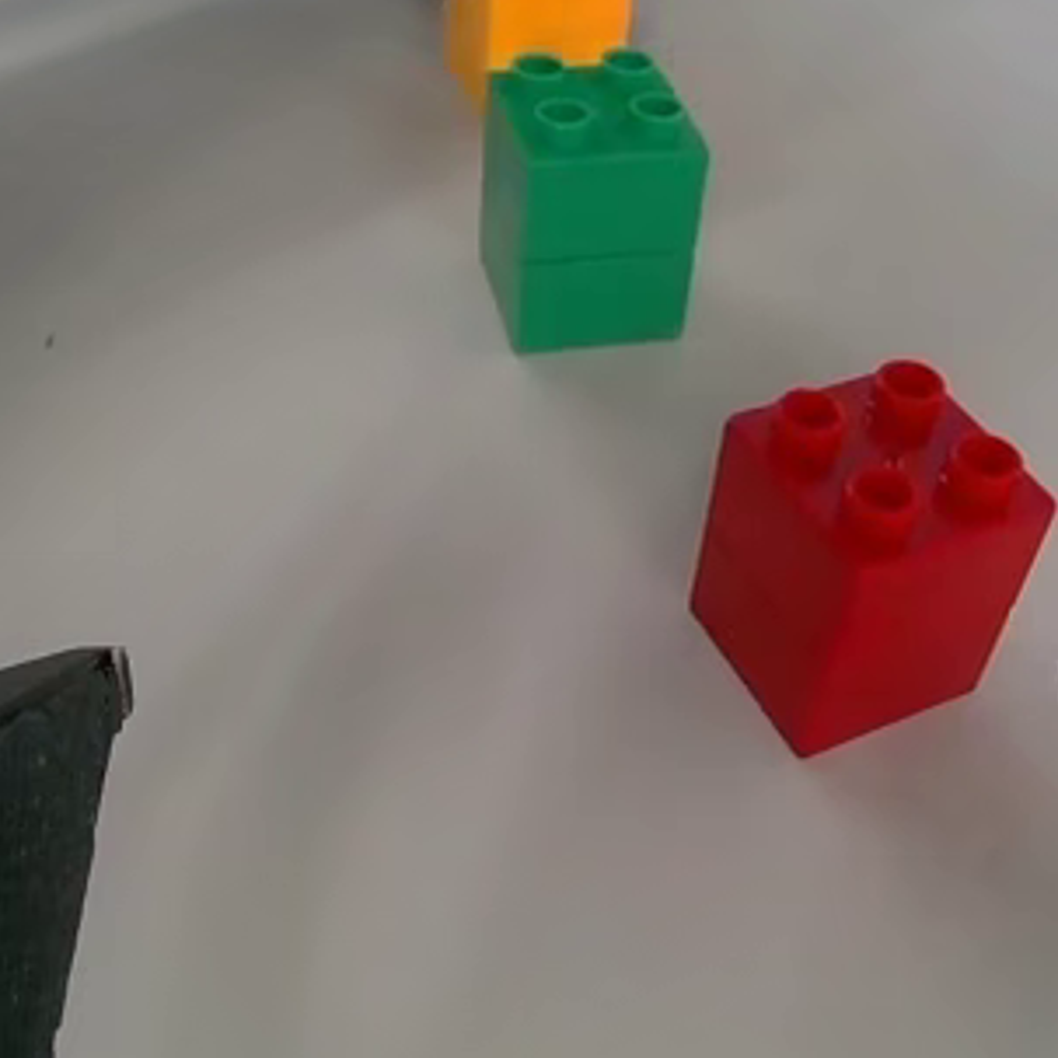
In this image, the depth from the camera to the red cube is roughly 17 centimeters.
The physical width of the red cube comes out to 5 centimeters.
